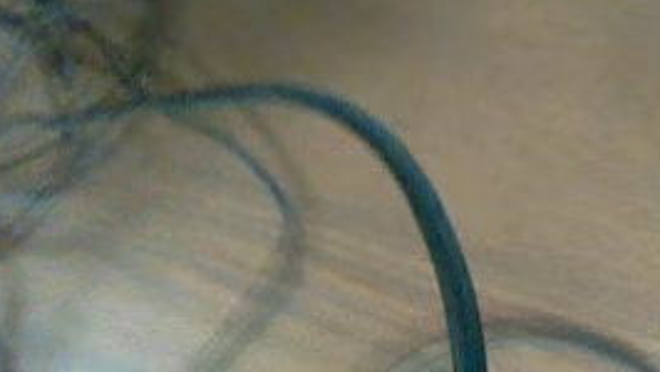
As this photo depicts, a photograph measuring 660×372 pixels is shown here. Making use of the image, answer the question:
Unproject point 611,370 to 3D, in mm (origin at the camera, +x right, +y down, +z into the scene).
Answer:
(102, 67, 284)

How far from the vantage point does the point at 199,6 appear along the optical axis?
379 millimetres

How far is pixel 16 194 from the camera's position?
1.275 ft

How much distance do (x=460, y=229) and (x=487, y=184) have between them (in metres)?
0.02

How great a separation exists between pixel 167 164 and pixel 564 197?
17.1 cm

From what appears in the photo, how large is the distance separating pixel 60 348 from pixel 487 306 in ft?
0.59

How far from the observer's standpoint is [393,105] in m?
0.34

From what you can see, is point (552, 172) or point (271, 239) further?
point (271, 239)

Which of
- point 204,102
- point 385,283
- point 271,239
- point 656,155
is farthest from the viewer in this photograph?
point 204,102

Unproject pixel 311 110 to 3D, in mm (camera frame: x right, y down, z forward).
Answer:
(-6, -32, 347)

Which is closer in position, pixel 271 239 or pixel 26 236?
pixel 271 239

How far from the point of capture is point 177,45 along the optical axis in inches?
14.88

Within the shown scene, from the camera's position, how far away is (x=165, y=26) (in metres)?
0.38

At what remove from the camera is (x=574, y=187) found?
0.30 m

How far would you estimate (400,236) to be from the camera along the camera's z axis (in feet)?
1.06

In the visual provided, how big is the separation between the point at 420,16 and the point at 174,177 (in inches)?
4.95

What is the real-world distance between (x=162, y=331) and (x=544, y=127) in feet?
0.57

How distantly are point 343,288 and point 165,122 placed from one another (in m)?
0.11

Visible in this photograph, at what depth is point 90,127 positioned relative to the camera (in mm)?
383

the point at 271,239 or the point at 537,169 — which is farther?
the point at 271,239

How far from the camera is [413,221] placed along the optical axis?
1.056 ft

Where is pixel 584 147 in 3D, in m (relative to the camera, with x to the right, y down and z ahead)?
(0.099, -0.015, 0.304)

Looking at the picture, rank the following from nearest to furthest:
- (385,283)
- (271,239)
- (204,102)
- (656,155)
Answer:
(656,155), (385,283), (271,239), (204,102)
